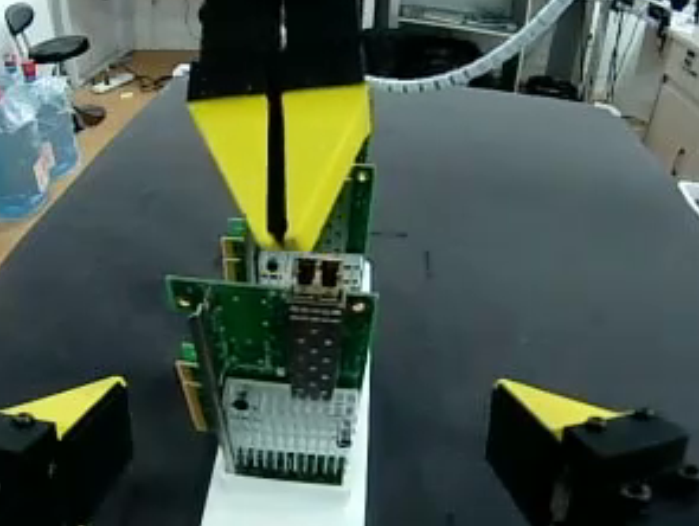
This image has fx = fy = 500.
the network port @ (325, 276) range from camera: 13.8cm
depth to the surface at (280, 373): 17.2cm
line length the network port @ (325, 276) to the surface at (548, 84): 264.1cm
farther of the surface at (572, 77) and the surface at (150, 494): The surface at (572, 77)
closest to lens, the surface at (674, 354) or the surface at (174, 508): The surface at (174, 508)
